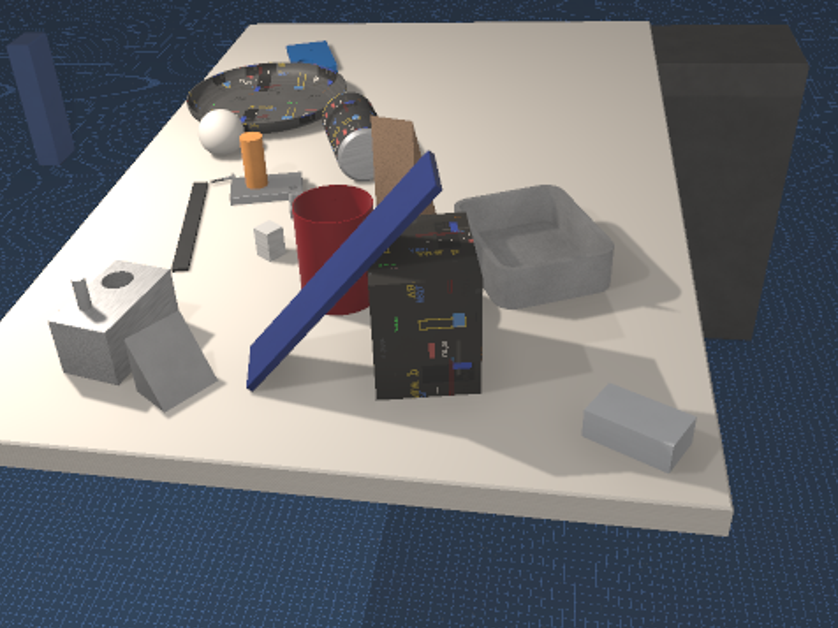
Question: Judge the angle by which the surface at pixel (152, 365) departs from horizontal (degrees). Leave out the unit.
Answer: 53

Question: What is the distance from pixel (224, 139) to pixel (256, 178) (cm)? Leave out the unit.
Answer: 11

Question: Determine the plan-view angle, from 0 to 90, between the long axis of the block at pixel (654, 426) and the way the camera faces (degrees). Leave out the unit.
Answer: 53

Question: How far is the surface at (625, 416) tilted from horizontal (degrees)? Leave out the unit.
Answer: 1

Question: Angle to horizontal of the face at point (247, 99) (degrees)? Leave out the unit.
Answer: 0

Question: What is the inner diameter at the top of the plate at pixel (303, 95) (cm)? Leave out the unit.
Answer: 21

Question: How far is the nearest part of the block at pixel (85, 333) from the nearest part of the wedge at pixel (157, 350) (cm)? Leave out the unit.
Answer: 2

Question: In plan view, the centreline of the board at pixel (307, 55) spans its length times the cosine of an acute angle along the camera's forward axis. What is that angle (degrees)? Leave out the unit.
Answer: 12

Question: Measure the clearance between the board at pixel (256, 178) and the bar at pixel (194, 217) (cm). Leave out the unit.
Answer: 3

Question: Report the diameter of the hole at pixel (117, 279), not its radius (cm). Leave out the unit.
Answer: 3

